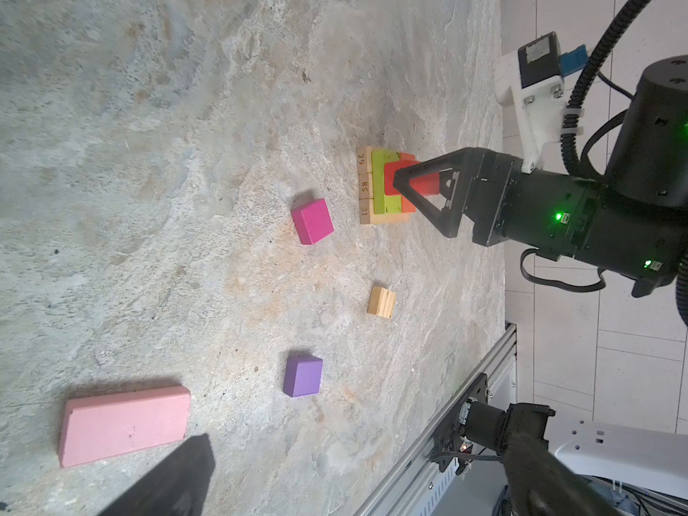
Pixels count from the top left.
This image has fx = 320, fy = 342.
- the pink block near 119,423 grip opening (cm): 3.3
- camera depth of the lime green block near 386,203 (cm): 32.7
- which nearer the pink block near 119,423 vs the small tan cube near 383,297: pink block
